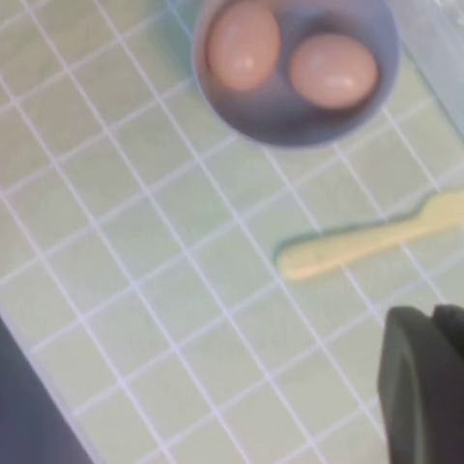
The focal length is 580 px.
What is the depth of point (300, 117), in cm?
37.7
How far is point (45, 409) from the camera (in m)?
0.853
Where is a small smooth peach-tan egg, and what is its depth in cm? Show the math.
Position in the image: (244, 36)
Opposite edges: (208, 45), (279, 45)
Span in the image = 279 - 208 = 71 px
Real span ≈ 4.5 cm
Distance = focal length · real span / span in the image = 580 · 4.5 / 71 = 36.8 cm
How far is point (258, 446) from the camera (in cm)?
36.6
